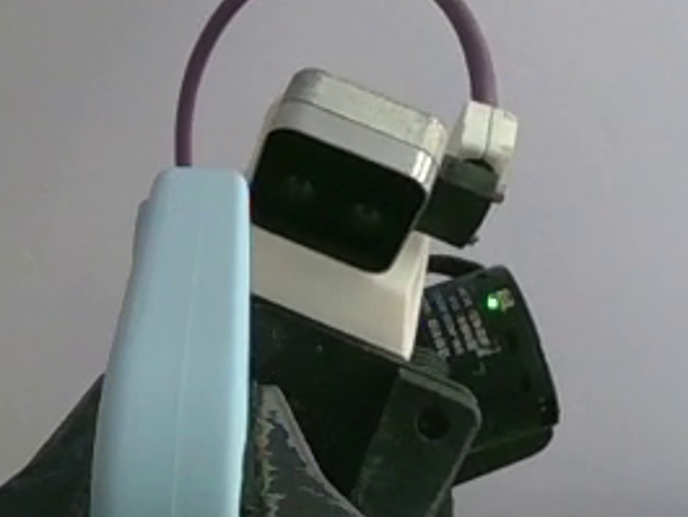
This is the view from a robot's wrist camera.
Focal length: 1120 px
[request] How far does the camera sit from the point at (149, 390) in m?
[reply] 0.094 meters
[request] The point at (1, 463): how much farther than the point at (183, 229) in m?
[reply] 0.709 meters
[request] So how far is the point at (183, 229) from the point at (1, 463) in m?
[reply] 0.765 meters
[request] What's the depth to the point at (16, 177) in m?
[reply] 0.776 meters
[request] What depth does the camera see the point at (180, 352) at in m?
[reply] 0.097 meters
